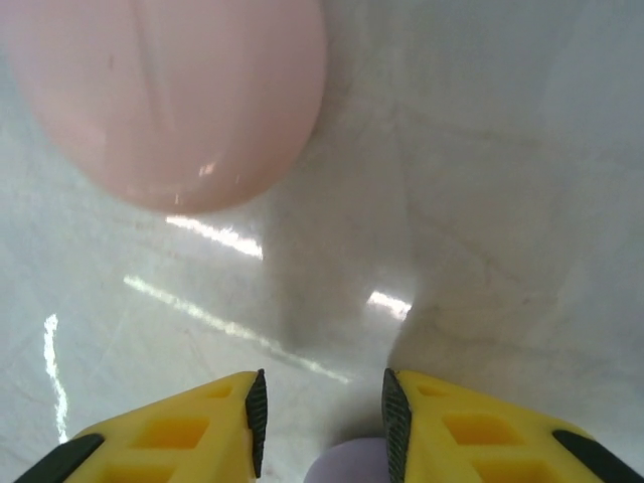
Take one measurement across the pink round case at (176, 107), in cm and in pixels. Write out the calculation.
Actual span ≈ 4.5 cm
Edge pixels: (32, 107), (320, 107)
Span in the image = 320 - 32 = 288 px
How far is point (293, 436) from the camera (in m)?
0.113
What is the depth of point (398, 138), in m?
0.066
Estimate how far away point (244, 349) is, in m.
0.101
